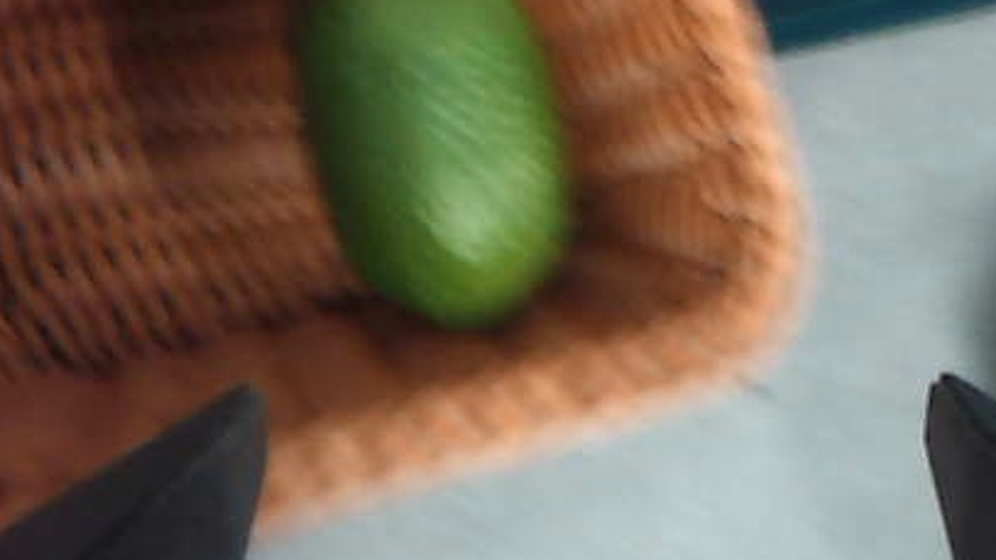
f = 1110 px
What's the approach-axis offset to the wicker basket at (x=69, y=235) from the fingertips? ~11.9 cm
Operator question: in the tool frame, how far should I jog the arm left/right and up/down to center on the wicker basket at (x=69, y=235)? 11.8 cm left, 3.4 cm down
